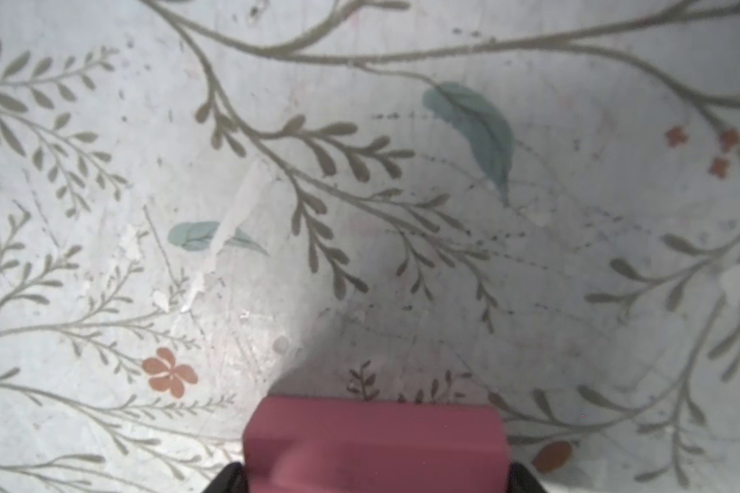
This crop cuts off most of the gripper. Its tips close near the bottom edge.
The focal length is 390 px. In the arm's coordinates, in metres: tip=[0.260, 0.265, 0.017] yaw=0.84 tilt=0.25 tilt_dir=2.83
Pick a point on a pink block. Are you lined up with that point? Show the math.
Pink block: pixel (363, 472)
Spot straight below the gripper: (381, 484)
Offset right in the image ≈ -0.004 m
Offset up in the image ≈ 0.010 m
Image right, in the arm's axes = (cos(yaw), sin(yaw)) = (cos(0.84), sin(0.84)) = (0.667, 0.745)
Image up, in the arm's axes = (-sin(yaw), cos(yaw)) = (-0.745, 0.667)
Move = offset right × image right + offset up × image up = -0.004 × (0.667, 0.745) + 0.010 × (-0.745, 0.667) = (-0.010, 0.004) m
New position = tip + move = (0.260, 0.265) + (-0.010, 0.004) = (0.250, 0.269) m
Length of the move = √((-0.010)² + 0.004²) = 0.011 m
Lined up (within 0.02 m)? 0.011 < 0.02, so yes
